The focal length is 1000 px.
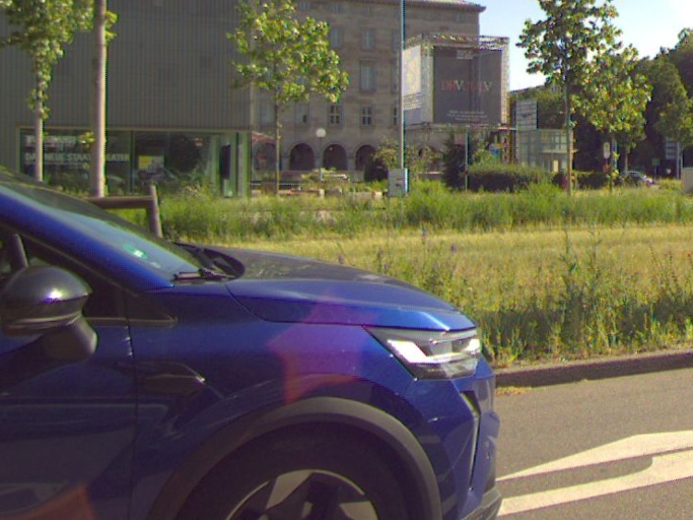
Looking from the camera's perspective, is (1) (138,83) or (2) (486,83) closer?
(1) (138,83)

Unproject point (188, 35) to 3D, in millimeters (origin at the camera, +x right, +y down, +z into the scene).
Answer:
(-5411, -7662, 36862)

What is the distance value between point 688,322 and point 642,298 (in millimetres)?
836

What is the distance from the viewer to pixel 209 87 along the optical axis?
3715 cm

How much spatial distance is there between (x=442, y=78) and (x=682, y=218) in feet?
129

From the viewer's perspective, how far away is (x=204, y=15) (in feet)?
121

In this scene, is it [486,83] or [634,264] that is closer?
[634,264]

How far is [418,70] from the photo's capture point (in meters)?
61.5

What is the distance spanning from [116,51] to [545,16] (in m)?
20.1

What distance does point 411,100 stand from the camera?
57341mm

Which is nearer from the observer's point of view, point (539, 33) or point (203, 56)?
point (539, 33)

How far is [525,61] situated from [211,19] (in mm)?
18654

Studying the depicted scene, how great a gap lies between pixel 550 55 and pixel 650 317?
553 inches

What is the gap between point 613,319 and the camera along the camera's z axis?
24.7 ft

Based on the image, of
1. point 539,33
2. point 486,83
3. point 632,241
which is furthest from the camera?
point 486,83

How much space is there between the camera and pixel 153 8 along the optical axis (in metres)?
36.5

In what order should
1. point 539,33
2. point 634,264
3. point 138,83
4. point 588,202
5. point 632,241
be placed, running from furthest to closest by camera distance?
1. point 138,83
2. point 539,33
3. point 588,202
4. point 632,241
5. point 634,264

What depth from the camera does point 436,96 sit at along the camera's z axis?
56.3 metres

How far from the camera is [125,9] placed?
36269mm

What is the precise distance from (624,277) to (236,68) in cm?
2884

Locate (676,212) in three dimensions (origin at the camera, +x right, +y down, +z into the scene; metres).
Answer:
(6.39, -0.83, 18.76)

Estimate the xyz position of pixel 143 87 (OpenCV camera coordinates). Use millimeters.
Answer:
(-6782, -5784, 36611)

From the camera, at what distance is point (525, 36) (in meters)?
20.9
